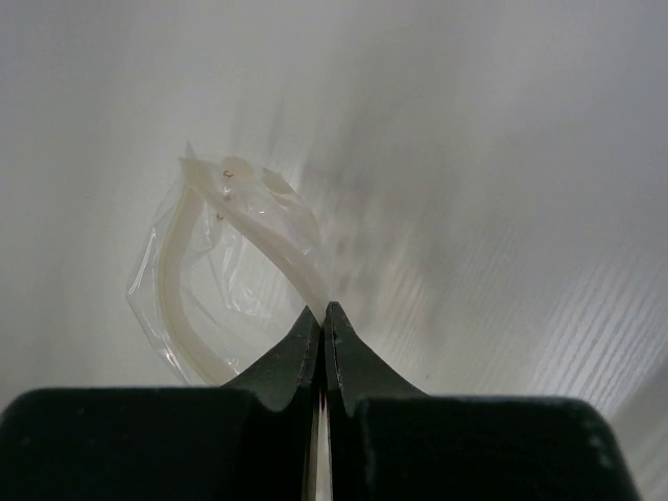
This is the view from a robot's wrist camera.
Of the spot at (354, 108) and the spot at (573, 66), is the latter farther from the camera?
no
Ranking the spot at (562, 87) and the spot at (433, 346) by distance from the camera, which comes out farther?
spot at (433, 346)
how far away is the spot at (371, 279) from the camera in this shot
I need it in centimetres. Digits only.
24.4
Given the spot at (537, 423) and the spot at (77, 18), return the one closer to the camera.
spot at (537, 423)
